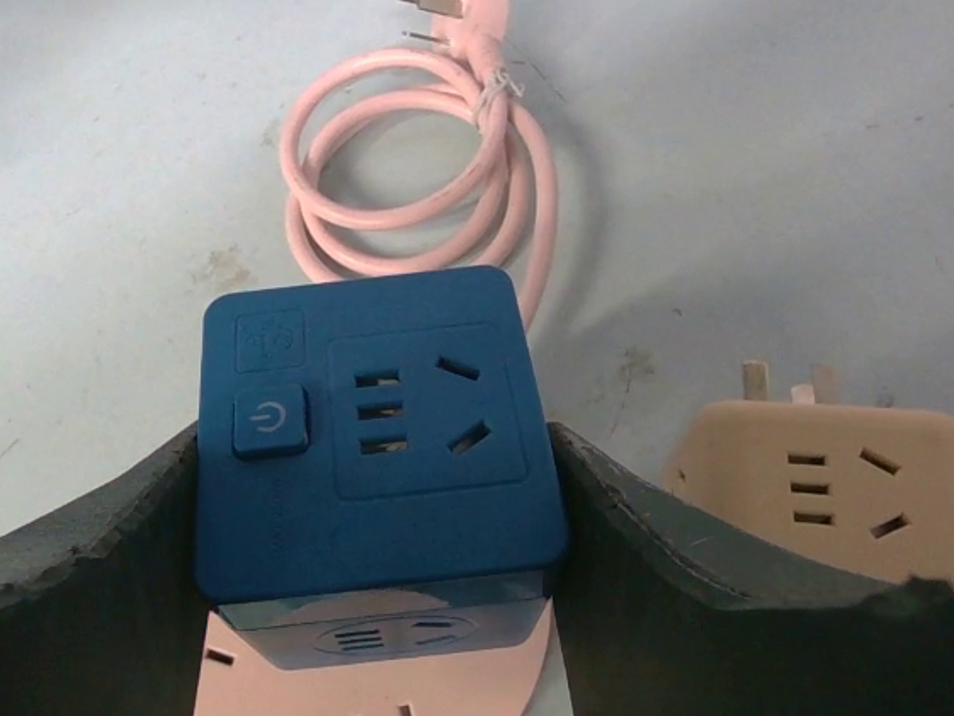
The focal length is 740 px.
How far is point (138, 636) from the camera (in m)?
0.10
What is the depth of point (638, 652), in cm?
8.7
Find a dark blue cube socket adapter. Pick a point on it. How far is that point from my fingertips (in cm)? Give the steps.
Where the fingertips would meet: at (379, 443), depth ≈ 14.9 cm
Dark blue cube socket adapter: at (380, 473), depth ≈ 11.7 cm
Forward = object depth − fingertip depth = 11.7 − 14.9 = -3.2 cm
Right of the fingertips ≈ 0.0 cm
Down from the fingertips ≈ 0.1 cm
Distance = √(forward² + right² + down²) = √((-3.2)² + 0.0² + 0.1²) = 3.2 cm
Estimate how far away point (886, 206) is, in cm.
24.1
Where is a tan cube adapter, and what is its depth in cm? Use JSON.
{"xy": [846, 480], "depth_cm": 15.3}
